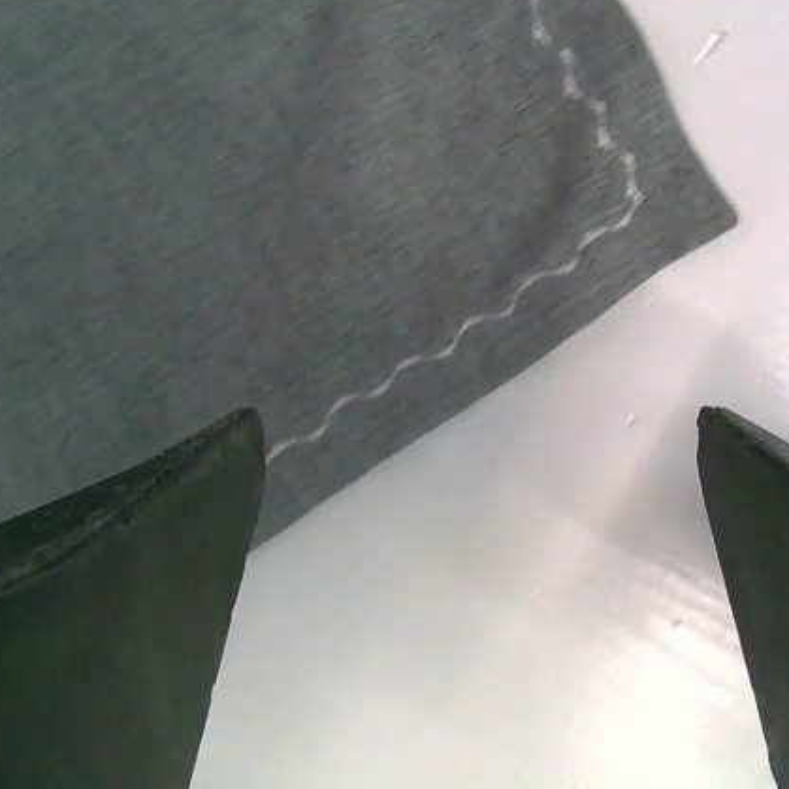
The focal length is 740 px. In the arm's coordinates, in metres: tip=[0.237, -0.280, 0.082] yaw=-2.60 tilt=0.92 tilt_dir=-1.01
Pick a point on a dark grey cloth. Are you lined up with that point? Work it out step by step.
Dark grey cloth: pixel (223, 144)
Spot straight below the gripper: (489, 410)
Error right in the image ~ -0.078 m
Error up in the image ~ 0.081 m
Image right, in the arm's axes = (cos(yaw), sin(yaw)) = (cos(-2.60), sin(-2.60)) = (-0.857, -0.516)
Image up, in the arm's axes = (-sin(yaw), cos(yaw)) = (0.516, -0.857)
Move = error right * image right + error up * image up = -0.078 * (-0.857, -0.516) + 0.081 * (0.516, -0.857) = (0.109, -0.029) m
Goal = tip + move = (0.237, -0.280) + (0.109, -0.029) = (0.346, -0.309) m
Length of the move = sqrt(0.109**2 + (-0.029)**2) = 0.113 m
Lined up (within 0.02 m)? 0.113 >= 0.02, so no
